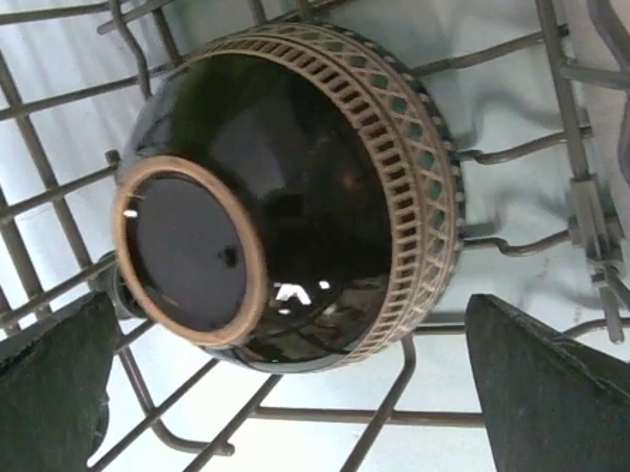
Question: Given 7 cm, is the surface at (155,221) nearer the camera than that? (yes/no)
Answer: no

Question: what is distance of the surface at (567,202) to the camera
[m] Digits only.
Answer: 0.184

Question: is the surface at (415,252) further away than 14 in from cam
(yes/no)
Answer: no

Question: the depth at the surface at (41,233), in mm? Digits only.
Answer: 312

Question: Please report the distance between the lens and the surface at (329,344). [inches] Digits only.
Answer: 6.3

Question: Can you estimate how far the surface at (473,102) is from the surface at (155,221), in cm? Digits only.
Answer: 10.0

